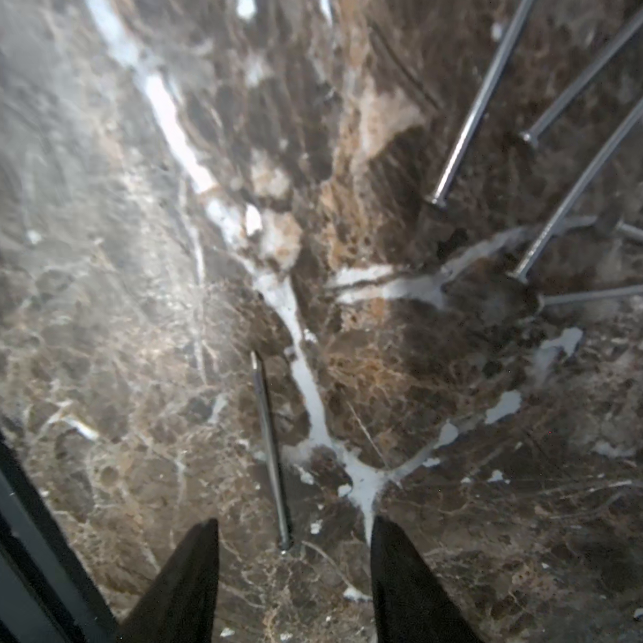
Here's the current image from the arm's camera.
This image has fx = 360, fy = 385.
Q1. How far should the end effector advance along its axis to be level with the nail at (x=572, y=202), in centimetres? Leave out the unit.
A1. 2.9

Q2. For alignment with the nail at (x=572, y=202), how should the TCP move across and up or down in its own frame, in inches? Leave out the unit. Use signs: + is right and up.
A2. 2.6, 2.9

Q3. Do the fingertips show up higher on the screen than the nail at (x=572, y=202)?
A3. no

